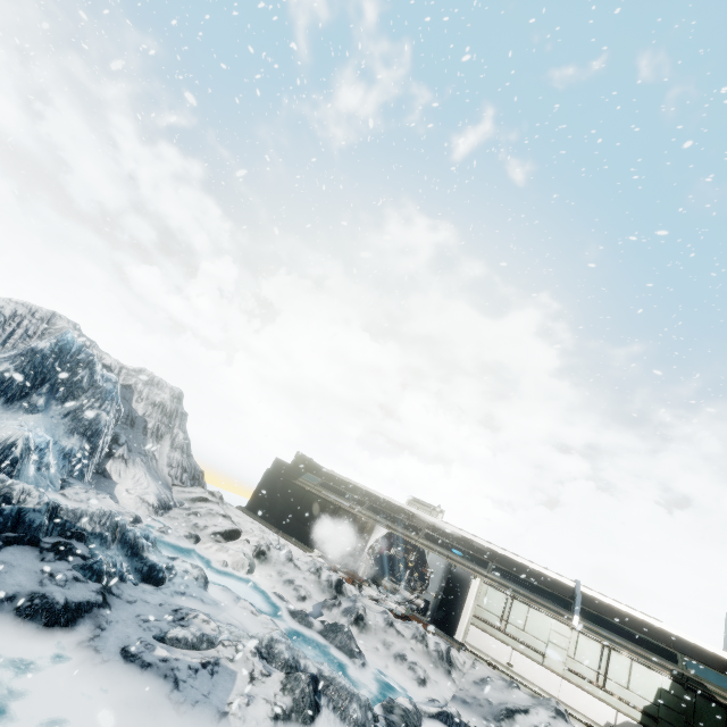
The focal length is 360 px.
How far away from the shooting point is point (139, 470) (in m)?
17.8

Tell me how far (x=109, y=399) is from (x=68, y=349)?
10.4ft

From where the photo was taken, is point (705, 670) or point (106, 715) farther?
point (705, 670)

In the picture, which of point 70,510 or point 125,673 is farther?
point 70,510

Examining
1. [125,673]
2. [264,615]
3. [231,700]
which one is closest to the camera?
[125,673]

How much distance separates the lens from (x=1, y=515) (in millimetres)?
7352

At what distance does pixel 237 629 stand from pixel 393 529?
40.3ft

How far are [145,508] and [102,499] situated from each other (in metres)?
2.19

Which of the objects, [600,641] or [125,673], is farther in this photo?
[600,641]

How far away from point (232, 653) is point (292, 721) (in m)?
1.72

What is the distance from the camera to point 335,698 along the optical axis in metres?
8.08

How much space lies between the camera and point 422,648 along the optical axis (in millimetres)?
13328

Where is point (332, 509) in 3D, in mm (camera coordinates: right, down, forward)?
(-1807, 8445, 21031)

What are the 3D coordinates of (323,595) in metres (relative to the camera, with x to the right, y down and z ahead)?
(-1.64, 9.42, 14.74)

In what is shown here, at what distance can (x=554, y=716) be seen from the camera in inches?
463

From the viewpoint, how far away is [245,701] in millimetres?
6566

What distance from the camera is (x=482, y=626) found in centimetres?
1580

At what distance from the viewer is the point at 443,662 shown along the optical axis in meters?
13.1

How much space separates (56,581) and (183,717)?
3431 millimetres

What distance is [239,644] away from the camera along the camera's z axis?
7824 mm

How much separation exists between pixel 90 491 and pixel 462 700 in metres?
14.8

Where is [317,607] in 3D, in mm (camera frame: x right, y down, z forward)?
(-1754, 9290, 13859)

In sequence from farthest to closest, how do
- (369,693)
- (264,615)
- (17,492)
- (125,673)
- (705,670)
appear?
(705,670) > (264,615) > (369,693) > (17,492) > (125,673)
